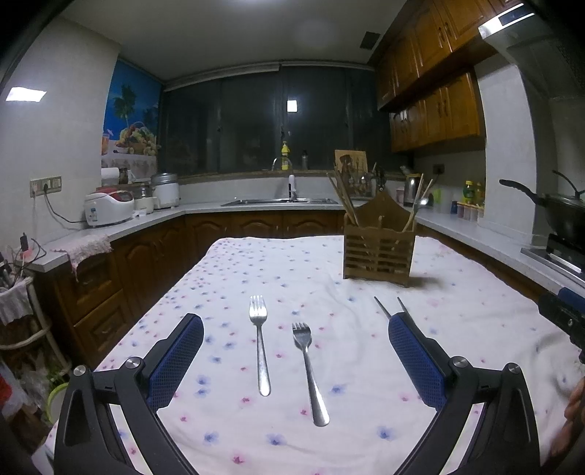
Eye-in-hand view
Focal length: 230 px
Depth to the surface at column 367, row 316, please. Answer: 35 centimeters
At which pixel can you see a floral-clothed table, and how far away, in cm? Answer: column 457, row 310, 30 centimeters
